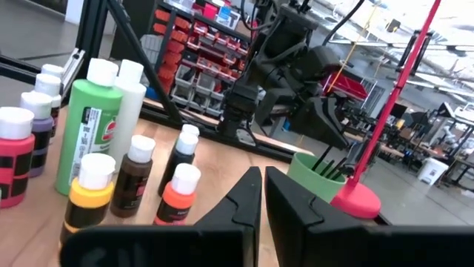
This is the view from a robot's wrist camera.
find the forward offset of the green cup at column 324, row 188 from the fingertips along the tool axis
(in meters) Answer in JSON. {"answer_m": 0.186}
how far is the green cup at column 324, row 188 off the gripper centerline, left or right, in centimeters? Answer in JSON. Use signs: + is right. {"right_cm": 10.7}
